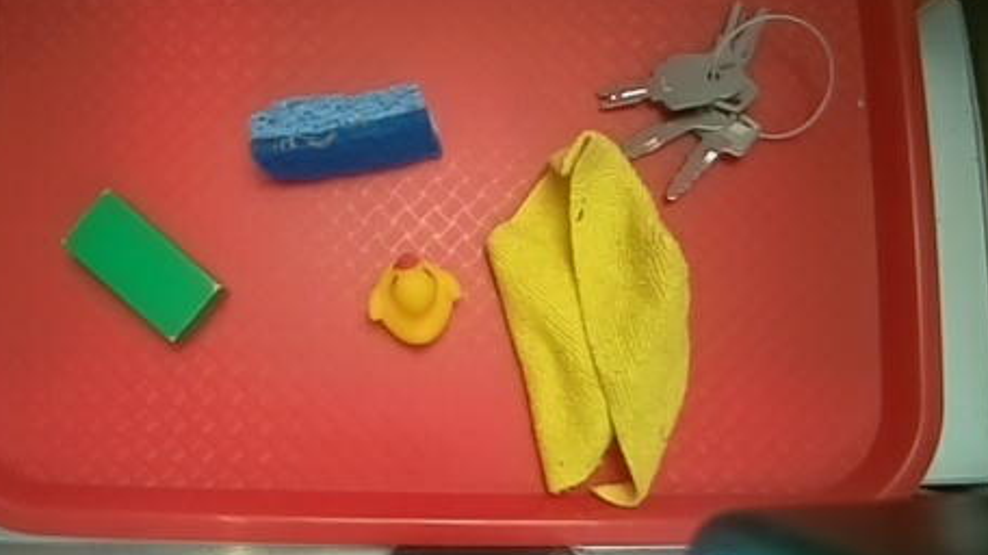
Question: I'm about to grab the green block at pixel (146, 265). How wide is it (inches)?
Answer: 1.2 in.

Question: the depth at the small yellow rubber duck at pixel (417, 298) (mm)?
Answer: 274 mm.

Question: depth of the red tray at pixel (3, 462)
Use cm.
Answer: 28.8 cm.

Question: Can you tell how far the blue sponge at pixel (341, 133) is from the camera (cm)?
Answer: 27.0 cm.

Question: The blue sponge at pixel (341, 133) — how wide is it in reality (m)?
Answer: 0.032 m.

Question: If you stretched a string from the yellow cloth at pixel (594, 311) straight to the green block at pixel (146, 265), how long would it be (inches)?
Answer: 6.9 in.

